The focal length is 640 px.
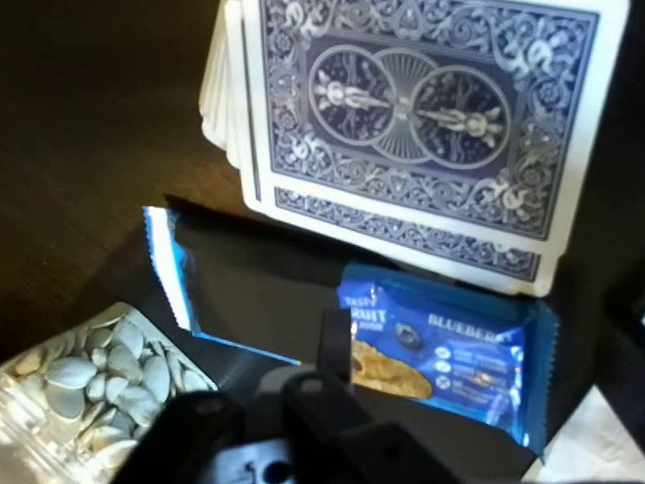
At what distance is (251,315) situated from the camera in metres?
0.22

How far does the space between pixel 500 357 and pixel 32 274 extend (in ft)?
0.71

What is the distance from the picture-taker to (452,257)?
6.70 inches

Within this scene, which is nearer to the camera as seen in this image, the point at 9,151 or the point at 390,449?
the point at 390,449

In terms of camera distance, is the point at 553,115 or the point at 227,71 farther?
the point at 227,71

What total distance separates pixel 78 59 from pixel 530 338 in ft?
0.53

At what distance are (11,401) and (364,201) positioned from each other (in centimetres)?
14.5

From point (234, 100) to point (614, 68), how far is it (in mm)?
98

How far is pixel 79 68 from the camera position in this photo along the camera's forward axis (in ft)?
0.69

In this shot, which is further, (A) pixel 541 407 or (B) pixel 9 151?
(B) pixel 9 151

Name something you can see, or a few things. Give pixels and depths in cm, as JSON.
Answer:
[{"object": "flat blue-and-black packet", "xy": [408, 333], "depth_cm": 18.6}]

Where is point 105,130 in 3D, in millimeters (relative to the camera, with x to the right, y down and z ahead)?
(-72, -37, 220)

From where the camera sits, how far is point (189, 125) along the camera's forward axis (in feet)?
0.65

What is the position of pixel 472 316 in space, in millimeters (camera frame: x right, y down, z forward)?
(41, 20, 171)

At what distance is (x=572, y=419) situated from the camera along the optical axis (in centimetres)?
18.6

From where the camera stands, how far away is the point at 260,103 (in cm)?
17.5

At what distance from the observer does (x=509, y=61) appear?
134mm

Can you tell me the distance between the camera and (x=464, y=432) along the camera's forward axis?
0.21 metres
